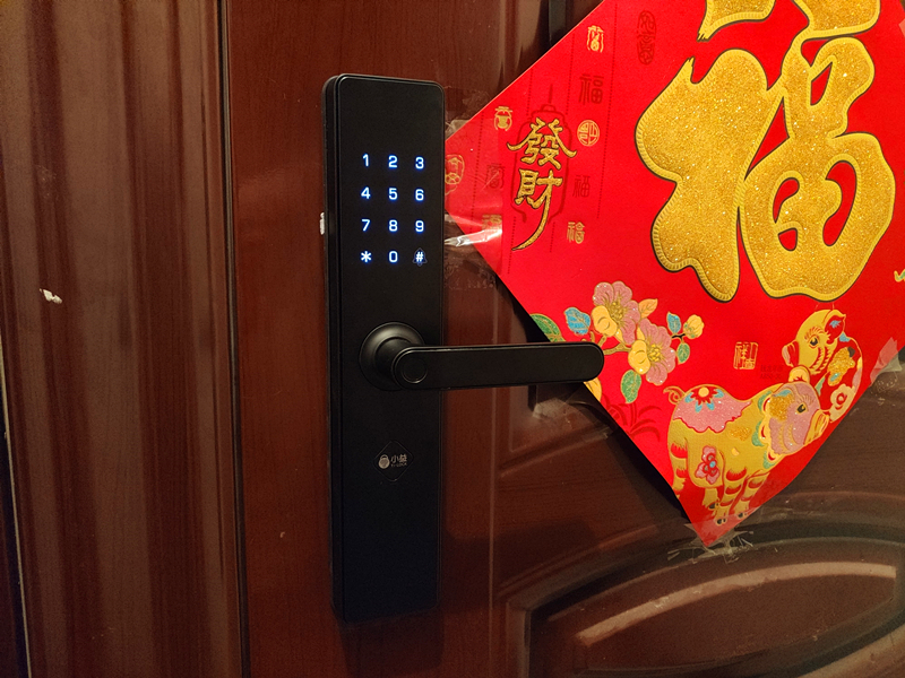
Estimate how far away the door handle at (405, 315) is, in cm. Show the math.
Edge pixels: (419, 80), (429, 609)
Actual size ≈ 32.1 cm
Size in pixels = √((429 - 419)² + (609 - 80)²) = 529 px
Focal length ≈ 710 px
Distance = focal length × actual size / size in pixels = 710 × 32.1 / 529 = 43.1 cm
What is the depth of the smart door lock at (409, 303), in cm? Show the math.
Edge pixels: (412, 78), (426, 609)
Actual size ≈ 32.3 cm
Size in pixels = √((426 - 412)² + (609 - 78)²) = 531 px
Distance = focal length × actual size / size in pixels = 710 × 32.3 / 531 = 43.2 cm
